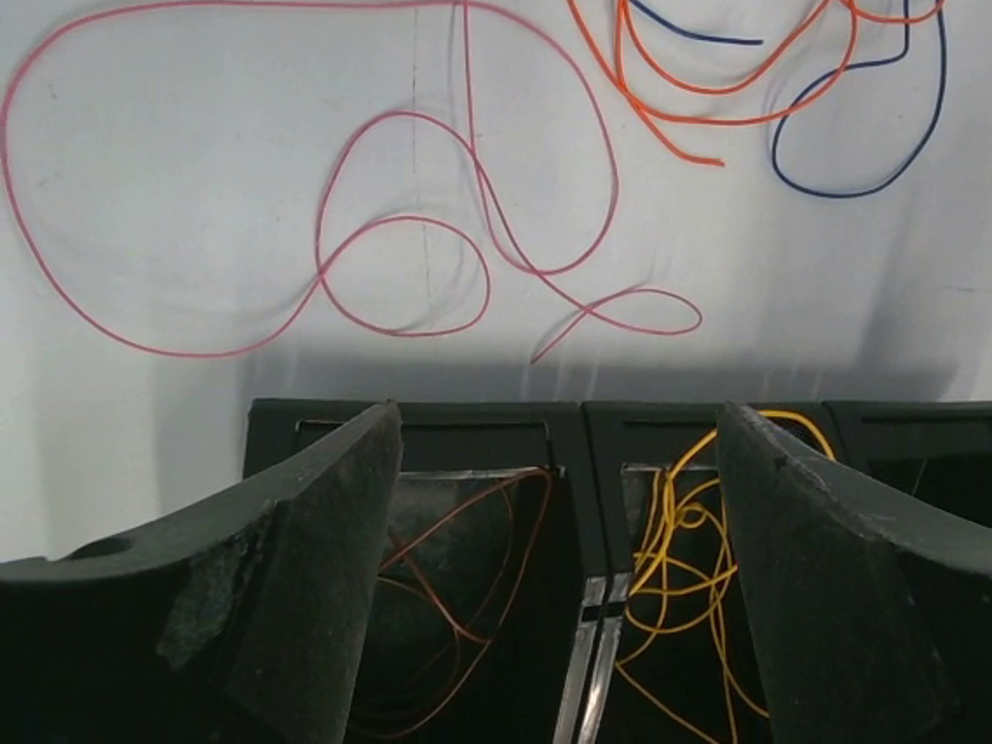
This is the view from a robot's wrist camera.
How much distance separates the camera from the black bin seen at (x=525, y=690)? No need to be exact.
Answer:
About 29 cm.
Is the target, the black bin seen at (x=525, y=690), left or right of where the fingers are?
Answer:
Going by the photo, left.
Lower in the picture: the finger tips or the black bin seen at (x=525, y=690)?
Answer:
The black bin seen at (x=525, y=690) is lower in the picture.
